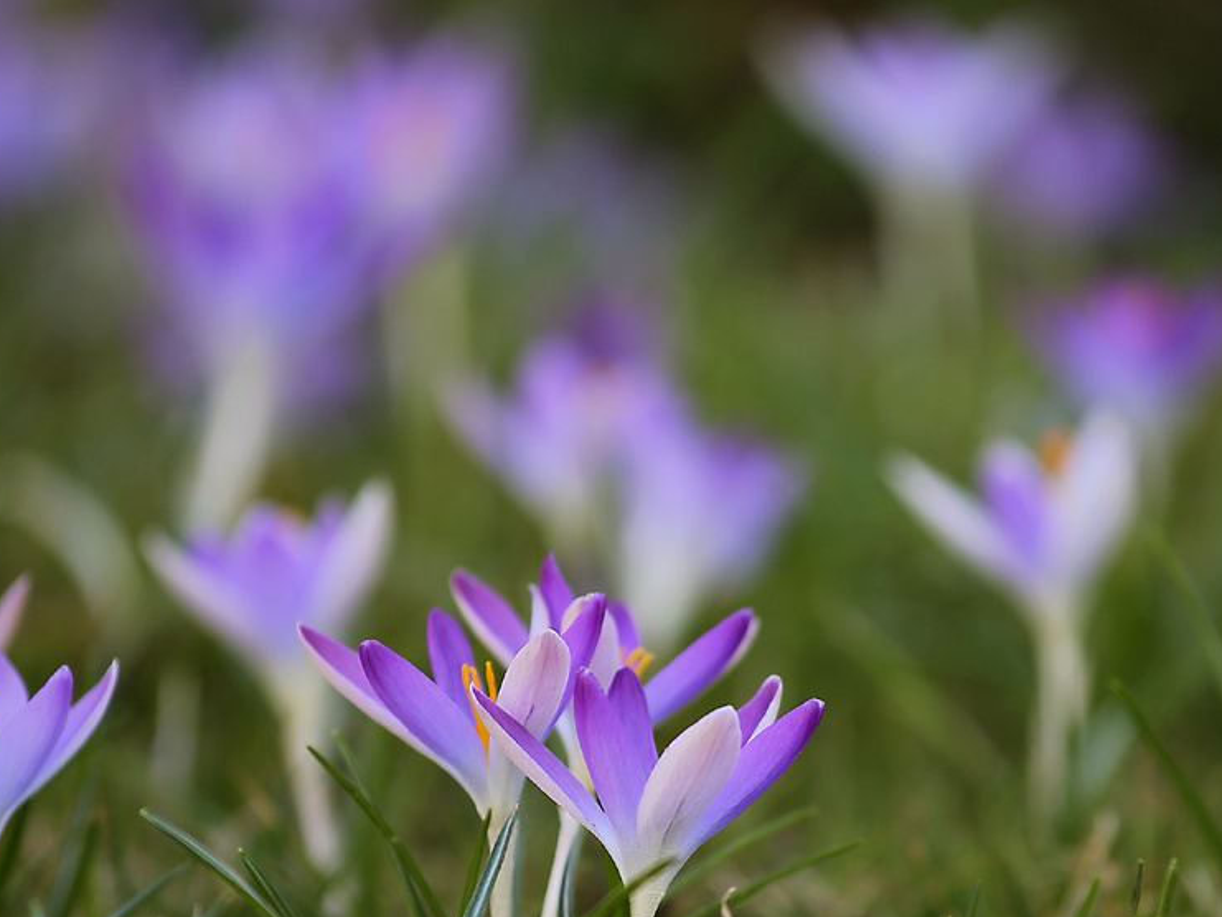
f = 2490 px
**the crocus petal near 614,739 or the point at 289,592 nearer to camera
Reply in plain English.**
That would be the crocus petal near 614,739.

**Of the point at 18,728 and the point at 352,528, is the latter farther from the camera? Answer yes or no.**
yes

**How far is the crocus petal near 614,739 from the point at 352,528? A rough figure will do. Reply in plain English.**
Around 0.14 m, point to point.

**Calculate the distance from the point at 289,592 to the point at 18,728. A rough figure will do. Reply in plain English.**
About 0.11 m, straight-line.

